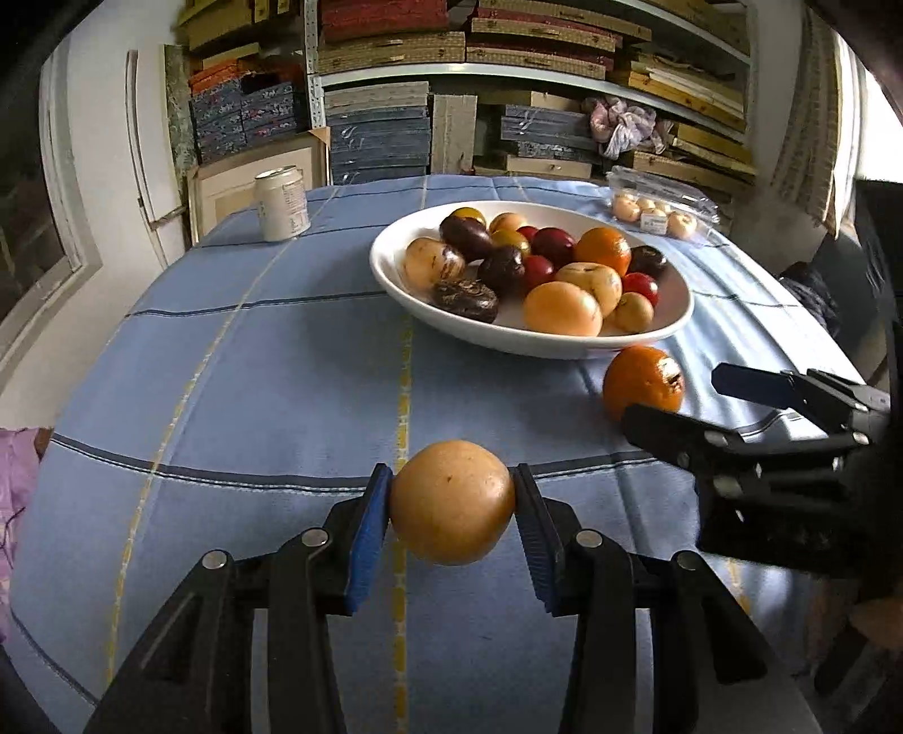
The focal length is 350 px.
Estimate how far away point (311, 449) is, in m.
0.165
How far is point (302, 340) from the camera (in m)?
0.225
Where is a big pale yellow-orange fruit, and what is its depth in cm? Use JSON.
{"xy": [452, 495], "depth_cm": 10.1}
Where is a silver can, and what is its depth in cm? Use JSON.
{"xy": [280, 195], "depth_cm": 32.0}
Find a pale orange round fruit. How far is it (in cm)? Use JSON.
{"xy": [644, 375], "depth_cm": 14.9}
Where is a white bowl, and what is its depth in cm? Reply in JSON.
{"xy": [506, 335], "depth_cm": 16.7}
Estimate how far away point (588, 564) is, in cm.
6.8
